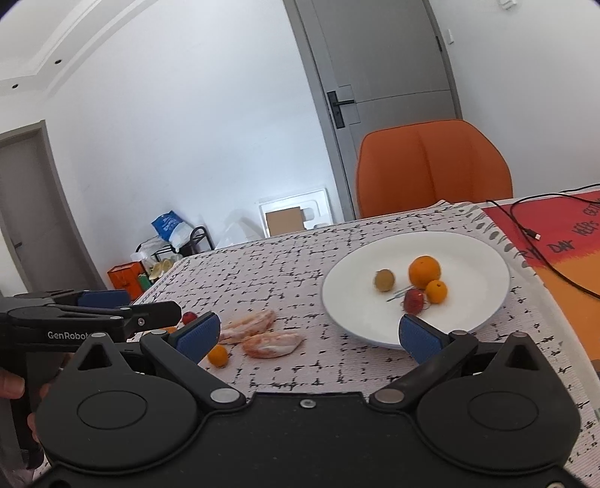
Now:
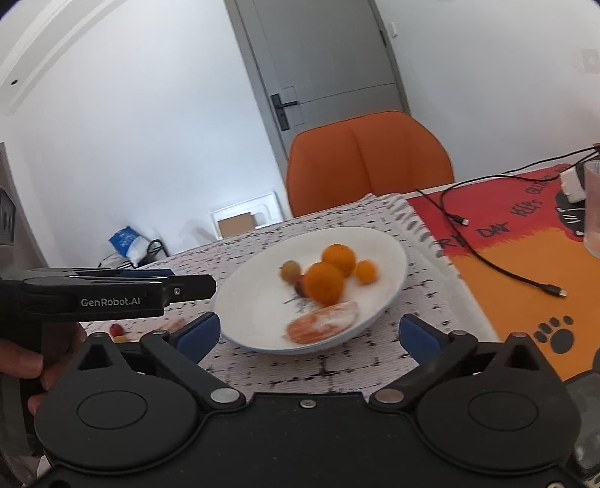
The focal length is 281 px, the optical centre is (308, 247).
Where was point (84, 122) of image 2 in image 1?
[131, 105]
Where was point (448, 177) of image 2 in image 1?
[507, 190]
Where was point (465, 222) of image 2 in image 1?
[537, 236]
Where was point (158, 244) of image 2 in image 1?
[201, 231]
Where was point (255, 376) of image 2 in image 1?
[370, 372]
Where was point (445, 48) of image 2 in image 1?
[503, 61]
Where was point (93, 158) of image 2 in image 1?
[139, 142]
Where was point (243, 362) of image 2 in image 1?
[355, 358]
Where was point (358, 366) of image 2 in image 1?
hidden
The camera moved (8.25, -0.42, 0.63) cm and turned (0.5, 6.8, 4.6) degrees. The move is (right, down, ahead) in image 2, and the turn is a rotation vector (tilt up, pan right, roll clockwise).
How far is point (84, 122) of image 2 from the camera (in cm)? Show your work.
Match in image 1: (131, 105)
Lens distortion: too large to triangulate
Depth ≈ 146.9 cm
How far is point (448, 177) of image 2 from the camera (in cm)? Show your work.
Match in image 1: (507, 190)
Lens distortion: too large to triangulate
Depth ≈ 69.1 cm
